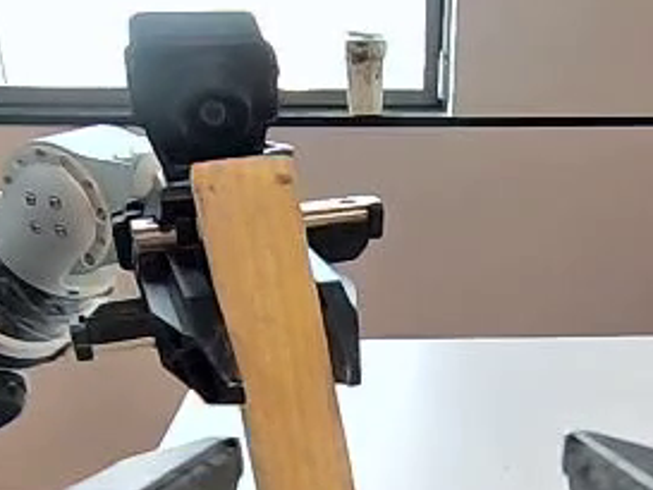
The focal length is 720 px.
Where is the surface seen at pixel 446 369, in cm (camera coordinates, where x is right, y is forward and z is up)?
(12.6, 75.9, -12.9)

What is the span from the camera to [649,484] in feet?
0.233

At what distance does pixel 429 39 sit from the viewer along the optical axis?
5.005 feet

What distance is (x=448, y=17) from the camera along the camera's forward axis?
1459 mm

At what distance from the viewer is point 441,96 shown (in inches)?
59.78

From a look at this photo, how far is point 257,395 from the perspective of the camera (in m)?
0.190

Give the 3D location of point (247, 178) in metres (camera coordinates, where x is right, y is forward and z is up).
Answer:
(-0.019, 0.192, 0.015)

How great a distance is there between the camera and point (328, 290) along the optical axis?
0.203 meters

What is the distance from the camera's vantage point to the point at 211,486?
90 mm

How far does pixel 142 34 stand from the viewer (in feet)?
0.918

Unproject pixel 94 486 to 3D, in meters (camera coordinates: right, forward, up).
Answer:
(-0.025, 0.080, -0.026)

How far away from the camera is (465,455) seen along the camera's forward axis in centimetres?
57.9

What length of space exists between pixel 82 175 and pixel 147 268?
12.1cm
